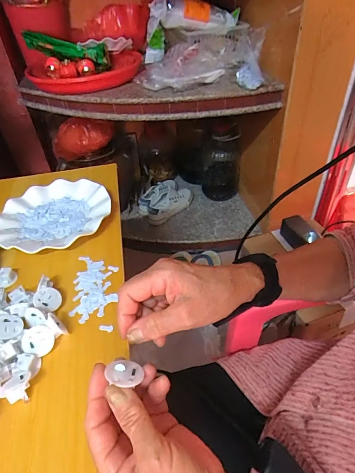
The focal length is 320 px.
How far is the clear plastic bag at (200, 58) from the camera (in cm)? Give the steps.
Edge pixels: (136, 80), (263, 78)
Real size: about 35.3 cm
Size in the image = sqrt((263 - 136)^2 + (80 - 78)^2) = 127 px
Depth = focal length * real size / size in the image = 320 * 35.3 / 127 = 88.9 cm
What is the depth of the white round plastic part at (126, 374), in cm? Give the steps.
Edge pixels: (104, 373), (144, 373)
Real size: about 3.4 cm
Size in the image = 144 - 104 = 40 px
Depth = focal length * real size / size in the image = 320 * 3.4 / 40 = 27.2 cm
